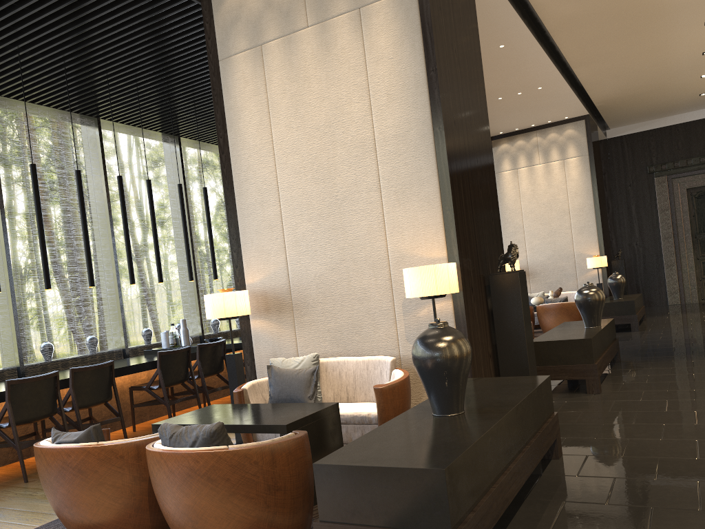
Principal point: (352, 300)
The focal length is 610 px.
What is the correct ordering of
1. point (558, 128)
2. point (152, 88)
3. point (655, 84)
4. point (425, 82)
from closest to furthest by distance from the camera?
point (425, 82), point (152, 88), point (655, 84), point (558, 128)

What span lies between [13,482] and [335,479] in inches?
145

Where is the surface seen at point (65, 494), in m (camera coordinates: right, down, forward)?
(-1.45, 0.98, 3.08)

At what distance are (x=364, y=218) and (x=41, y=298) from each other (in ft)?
15.2

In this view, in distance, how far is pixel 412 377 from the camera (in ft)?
15.5

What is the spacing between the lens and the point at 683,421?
4.35 meters

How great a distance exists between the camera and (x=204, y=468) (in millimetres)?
2618

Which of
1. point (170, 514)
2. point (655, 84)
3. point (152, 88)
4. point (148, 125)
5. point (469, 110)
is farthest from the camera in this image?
point (655, 84)

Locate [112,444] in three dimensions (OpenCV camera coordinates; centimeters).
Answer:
(-121, 72, 306)

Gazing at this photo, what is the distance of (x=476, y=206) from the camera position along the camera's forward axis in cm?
497

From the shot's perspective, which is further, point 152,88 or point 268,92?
point 152,88

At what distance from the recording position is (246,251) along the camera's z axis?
214 inches

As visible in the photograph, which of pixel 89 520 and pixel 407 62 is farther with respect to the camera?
pixel 407 62

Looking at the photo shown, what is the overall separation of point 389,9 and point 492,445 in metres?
3.44

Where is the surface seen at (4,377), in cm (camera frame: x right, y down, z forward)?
(-393, 87, 688)

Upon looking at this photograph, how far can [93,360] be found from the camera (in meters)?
7.91

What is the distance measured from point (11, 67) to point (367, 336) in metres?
4.88

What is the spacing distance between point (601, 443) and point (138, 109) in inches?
277

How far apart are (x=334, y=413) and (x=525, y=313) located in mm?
1939

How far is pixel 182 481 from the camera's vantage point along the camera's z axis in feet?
8.68

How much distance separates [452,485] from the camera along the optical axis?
2.27 metres

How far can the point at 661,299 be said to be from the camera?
14.5 meters

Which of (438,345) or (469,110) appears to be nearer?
(438,345)
